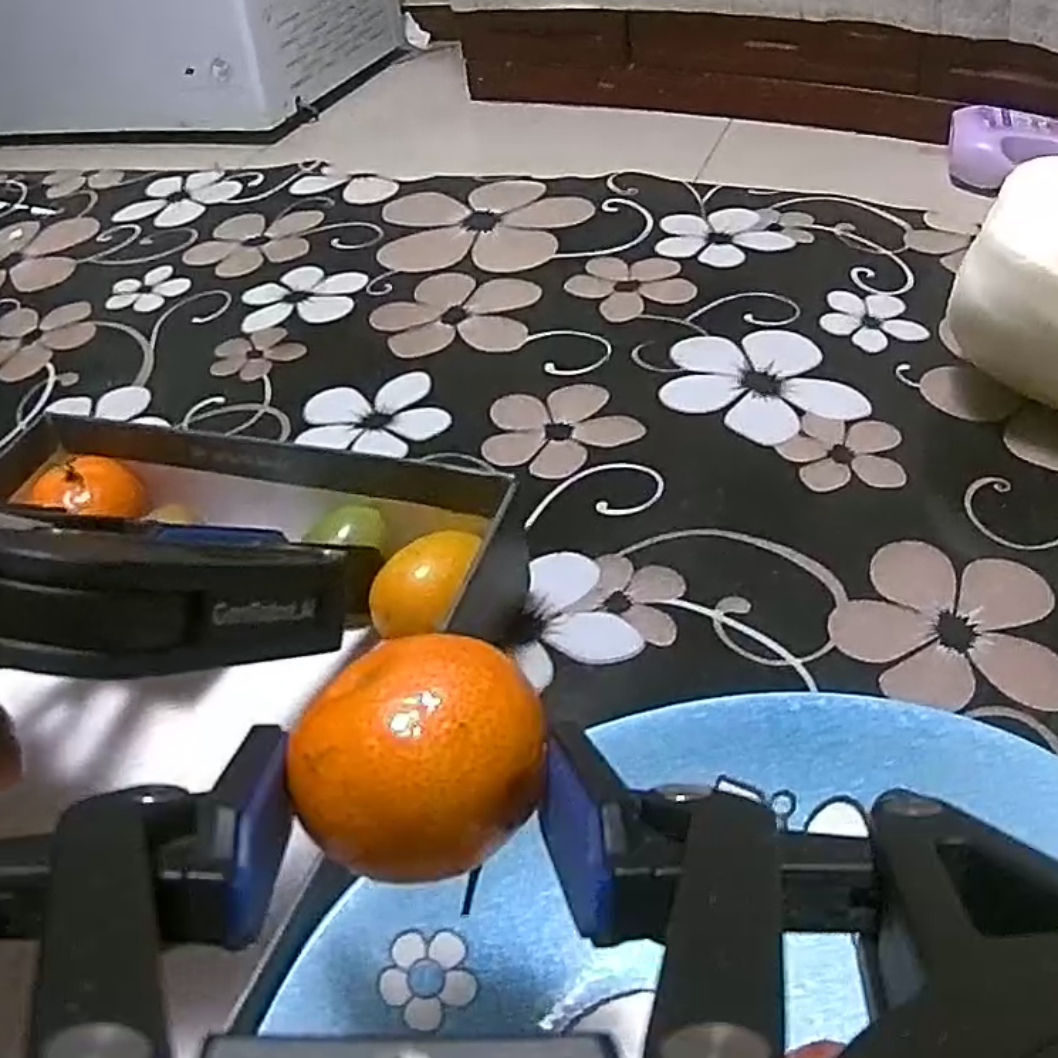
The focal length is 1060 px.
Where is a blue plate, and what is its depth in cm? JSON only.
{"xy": [395, 960], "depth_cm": 20.6}
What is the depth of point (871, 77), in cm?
150.2
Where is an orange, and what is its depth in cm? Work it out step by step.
Location: (419, 756)
Edge pixels: (325, 853), (513, 664)
Size in the image = √((513 - 325)² + (853 - 664)²) = 267 px
Real size ≈ 3.4 cm
Depth = focal length × real size / size in the image = 1060 × 3.4 / 267 = 13.5 cm
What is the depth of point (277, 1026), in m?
0.186
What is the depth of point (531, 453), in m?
0.364
